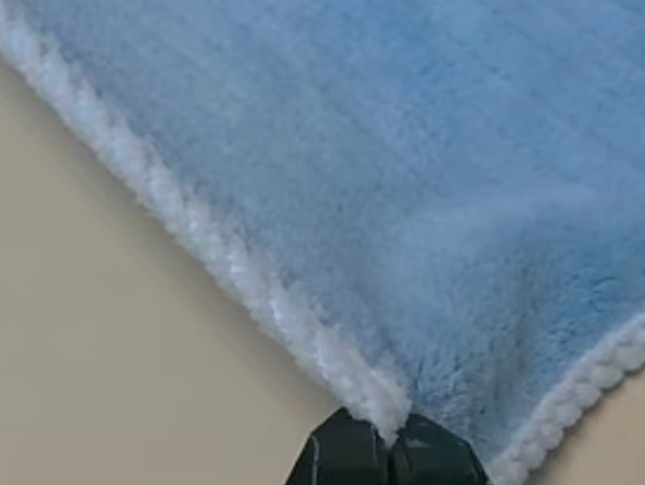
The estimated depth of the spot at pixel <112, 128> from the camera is 17.4 centimetres.
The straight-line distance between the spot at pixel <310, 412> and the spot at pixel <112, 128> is 6.4 centimetres.
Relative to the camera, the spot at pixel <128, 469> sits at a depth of 16.3 centimetres.
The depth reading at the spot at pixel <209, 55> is 18.6 centimetres.
